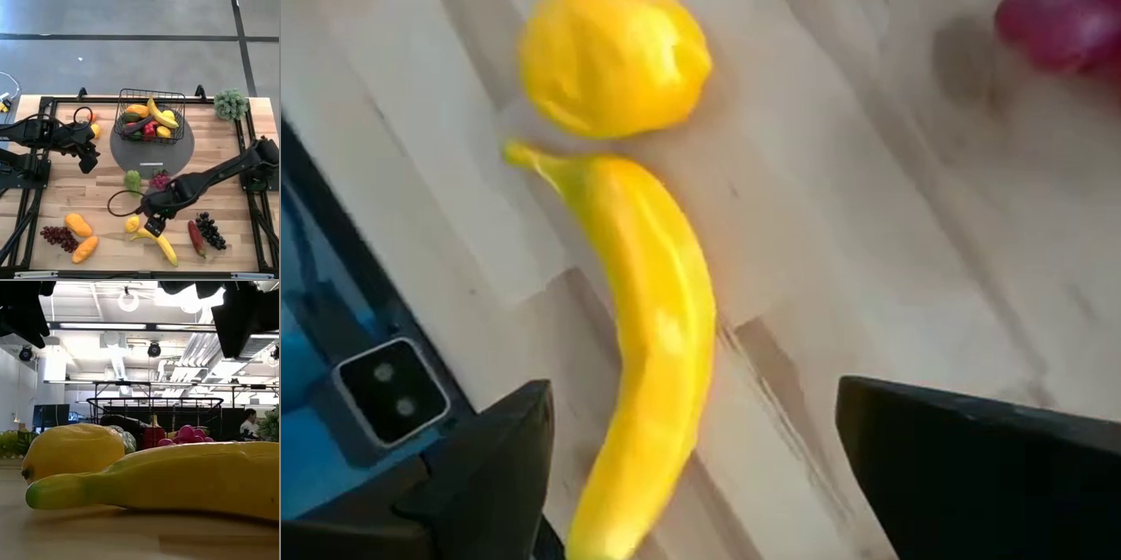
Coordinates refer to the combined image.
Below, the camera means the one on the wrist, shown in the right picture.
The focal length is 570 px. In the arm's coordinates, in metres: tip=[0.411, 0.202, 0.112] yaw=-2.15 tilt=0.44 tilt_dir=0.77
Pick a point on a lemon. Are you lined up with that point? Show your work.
Lemon: pixel (607, 60)
Going straight down, the gripper lands at: (803, 282)
Error right in the picture ~ -0.053 m
Error up in the picture ~ 0.073 m
Picture right, in the arm's axes = (cos(yaw), sin(yaw)) = (cos(-2.15), sin(-2.15)) = (-0.547, -0.837)
Picture up, in the arm's axes = (-sin(yaw), cos(yaw)) = (0.837, -0.547)
Move = error right * picture right + error up * picture up = -0.053 * (-0.547, -0.837) + 0.073 * (0.837, -0.547) = (0.090, 0.004) m
New position = tip + move = (0.411, 0.202) + (0.090, 0.004) = (0.501, 0.206) m
Length of the move = sqrt(0.090**2 + 0.004**2) = 0.090 m
Lined up (within 0.02 m)? 0.090 >= 0.02, so no
